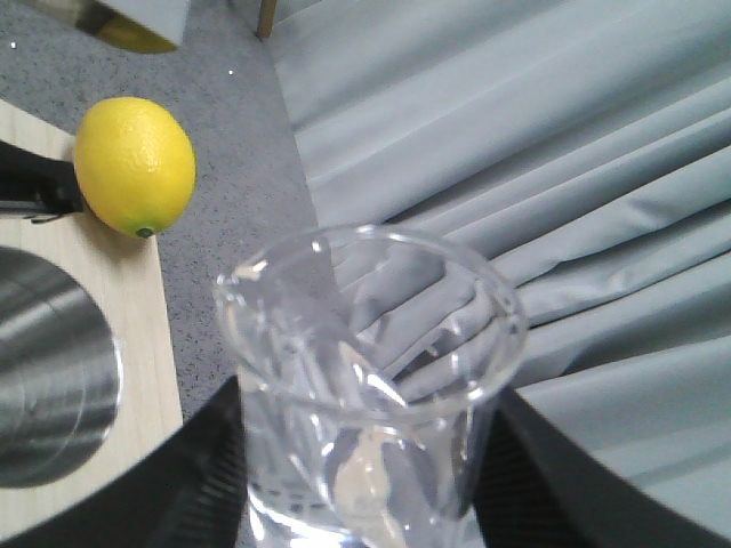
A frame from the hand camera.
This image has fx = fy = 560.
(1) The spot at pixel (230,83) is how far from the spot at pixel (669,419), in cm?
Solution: 57.8 centimeters
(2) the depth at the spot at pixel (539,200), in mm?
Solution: 596 millimeters
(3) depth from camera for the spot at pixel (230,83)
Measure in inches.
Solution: 25.4 inches
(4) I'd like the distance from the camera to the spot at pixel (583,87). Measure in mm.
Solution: 628 millimeters
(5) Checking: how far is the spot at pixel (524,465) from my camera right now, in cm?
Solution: 8.5 centimeters
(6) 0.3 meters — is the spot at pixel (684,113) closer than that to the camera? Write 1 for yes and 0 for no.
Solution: 0
